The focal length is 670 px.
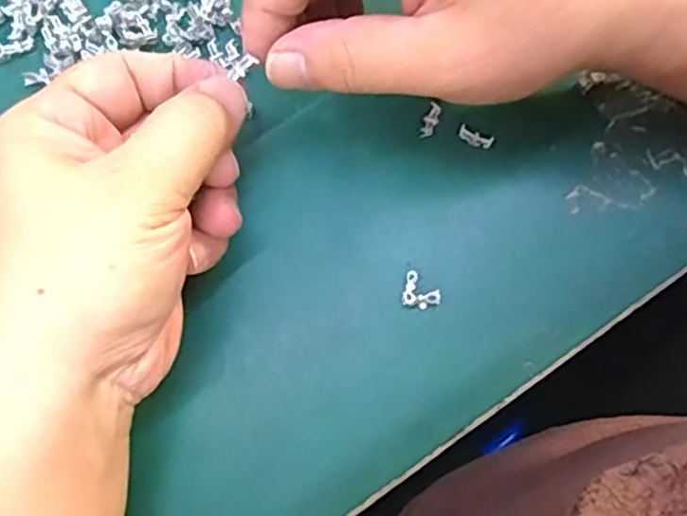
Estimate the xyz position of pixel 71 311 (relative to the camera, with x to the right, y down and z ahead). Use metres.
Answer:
(-0.067, 0.013, 0.163)

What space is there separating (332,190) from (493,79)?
0.264ft

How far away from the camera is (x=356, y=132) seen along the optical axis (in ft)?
0.82

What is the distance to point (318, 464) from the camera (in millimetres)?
229

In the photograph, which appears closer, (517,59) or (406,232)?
(517,59)

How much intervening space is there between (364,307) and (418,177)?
5.2cm

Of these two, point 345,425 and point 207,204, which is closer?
point 207,204

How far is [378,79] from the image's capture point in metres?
0.19

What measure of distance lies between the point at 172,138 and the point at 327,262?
0.264 ft

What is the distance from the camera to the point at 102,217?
0.17 metres

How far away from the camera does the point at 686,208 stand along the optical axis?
247 mm

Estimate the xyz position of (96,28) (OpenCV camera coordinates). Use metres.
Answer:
(-0.094, -0.087, 0.255)

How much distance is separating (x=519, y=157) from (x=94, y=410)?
0.557ft

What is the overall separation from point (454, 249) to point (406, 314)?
29 millimetres

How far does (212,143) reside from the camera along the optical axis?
0.621 ft

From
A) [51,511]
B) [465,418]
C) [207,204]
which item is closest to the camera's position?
[51,511]

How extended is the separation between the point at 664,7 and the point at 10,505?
0.21 meters

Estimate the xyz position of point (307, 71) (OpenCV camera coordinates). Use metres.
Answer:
(-0.011, -0.055, 0.199)

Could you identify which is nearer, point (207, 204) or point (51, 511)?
point (51, 511)

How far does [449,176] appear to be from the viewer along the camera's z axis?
0.814 ft

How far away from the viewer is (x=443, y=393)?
0.766 ft

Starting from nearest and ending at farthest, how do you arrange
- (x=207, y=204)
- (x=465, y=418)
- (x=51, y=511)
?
1. (x=51, y=511)
2. (x=207, y=204)
3. (x=465, y=418)

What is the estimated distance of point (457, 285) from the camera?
0.787 feet
